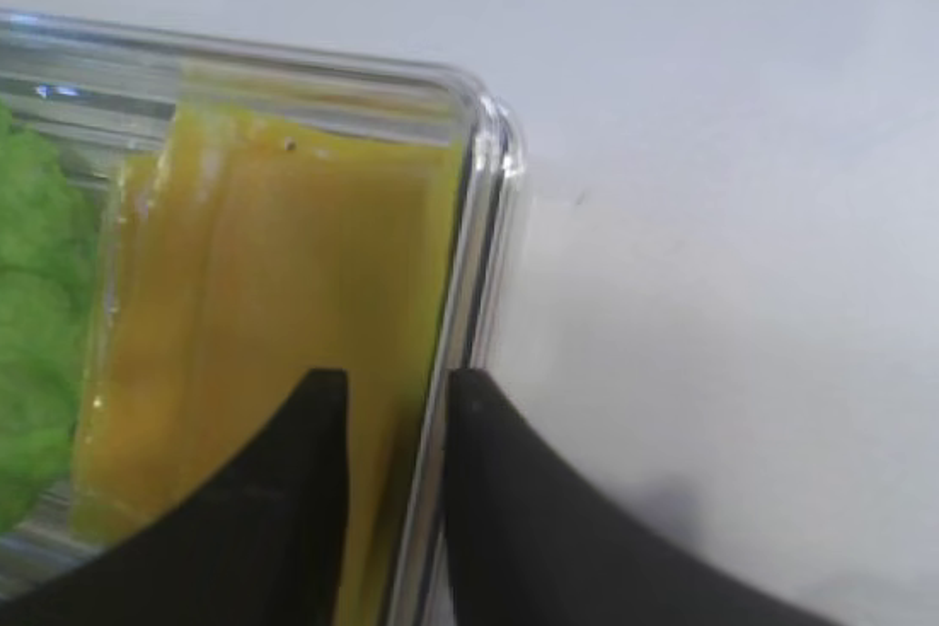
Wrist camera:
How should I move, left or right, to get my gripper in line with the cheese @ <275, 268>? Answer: left
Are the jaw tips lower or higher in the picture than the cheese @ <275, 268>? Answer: lower
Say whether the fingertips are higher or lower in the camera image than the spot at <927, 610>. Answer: higher
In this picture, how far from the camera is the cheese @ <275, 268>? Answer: around 15.7 centimetres
